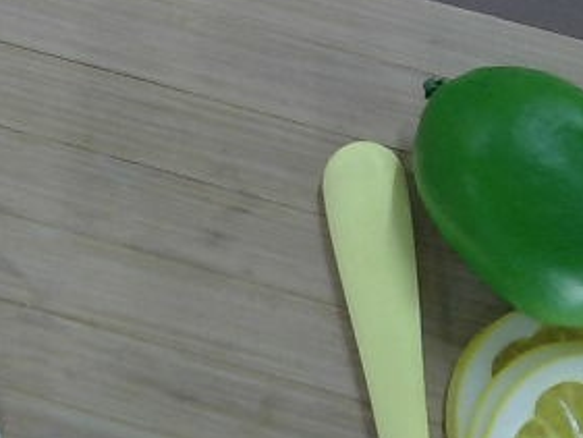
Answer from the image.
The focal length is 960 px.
[request] Quick one: depth of the surface at (108, 385)?
1. 0.962 m
2. 1.835 m
3. 0.264 m
4. 0.504 m
[reply] 3
[request] If you measured from the camera, would the surface at (231, 223) or the surface at (426, 173) be closer?
1. the surface at (426, 173)
2. the surface at (231, 223)
[reply] 1
[request] Tell me the distance between the camera and the surface at (318, 73).
1. 0.370 m
2. 0.260 m
[reply] 2
